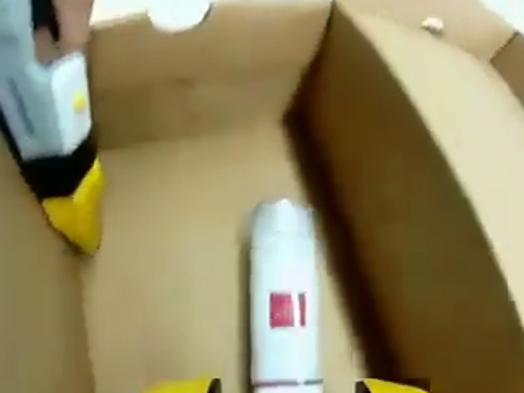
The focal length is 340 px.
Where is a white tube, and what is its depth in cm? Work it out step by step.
Position in the image: (283, 248)
Edges: (251, 339), (317, 339)
Apparent span = 317 - 251 = 66 px
Real span ≈ 2.7 cm
Depth = focal length * real span / apparent span = 340 * 2.7 / 66 = 13.9 cm
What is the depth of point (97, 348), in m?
0.148
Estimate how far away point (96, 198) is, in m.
0.148
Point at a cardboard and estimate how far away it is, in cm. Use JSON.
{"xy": [492, 272], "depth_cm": 8.8}
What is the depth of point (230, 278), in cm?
17.0
